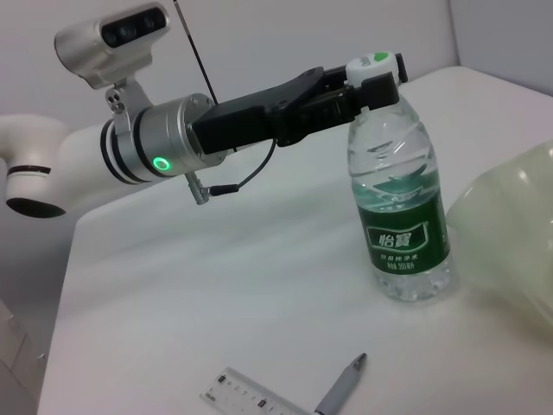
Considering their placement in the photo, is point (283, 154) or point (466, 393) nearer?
point (466, 393)

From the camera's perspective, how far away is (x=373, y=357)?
0.36m

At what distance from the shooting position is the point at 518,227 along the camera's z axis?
1.326 ft

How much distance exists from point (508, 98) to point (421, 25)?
0.622 feet

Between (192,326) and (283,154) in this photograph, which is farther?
(283,154)

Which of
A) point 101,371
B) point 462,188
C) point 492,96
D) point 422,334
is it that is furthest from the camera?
point 492,96

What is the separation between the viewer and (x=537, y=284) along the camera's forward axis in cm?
37.1

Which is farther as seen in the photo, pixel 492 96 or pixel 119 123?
pixel 492 96

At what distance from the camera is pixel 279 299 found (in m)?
0.45

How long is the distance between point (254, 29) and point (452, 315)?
0.49m

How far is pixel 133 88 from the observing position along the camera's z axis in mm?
401

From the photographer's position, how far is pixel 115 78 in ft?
1.25

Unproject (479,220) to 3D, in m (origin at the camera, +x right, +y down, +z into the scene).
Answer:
(0.147, 0.008, 0.392)

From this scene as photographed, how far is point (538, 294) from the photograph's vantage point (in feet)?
1.19

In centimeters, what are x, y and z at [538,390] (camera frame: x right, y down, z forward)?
(14.9, 10.6, 30.7)

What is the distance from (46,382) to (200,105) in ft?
0.90

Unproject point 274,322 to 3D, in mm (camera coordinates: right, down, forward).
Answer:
(-7, 93, 425)

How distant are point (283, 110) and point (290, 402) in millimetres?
194

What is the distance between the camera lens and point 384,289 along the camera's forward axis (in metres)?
0.40

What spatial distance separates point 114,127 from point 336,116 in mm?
181

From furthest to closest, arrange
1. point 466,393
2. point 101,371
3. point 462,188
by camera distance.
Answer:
point 462,188
point 101,371
point 466,393

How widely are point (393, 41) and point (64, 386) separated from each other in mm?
607

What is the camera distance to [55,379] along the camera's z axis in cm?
45.2
